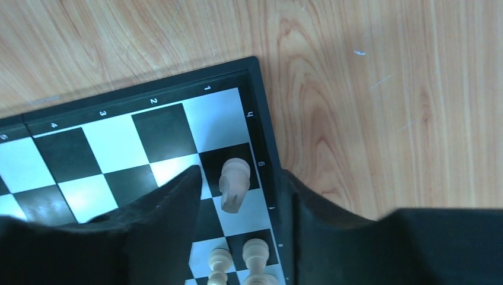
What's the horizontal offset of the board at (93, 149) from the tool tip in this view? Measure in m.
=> left: 0.089 metres
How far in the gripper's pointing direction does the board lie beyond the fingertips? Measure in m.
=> 0.013 metres
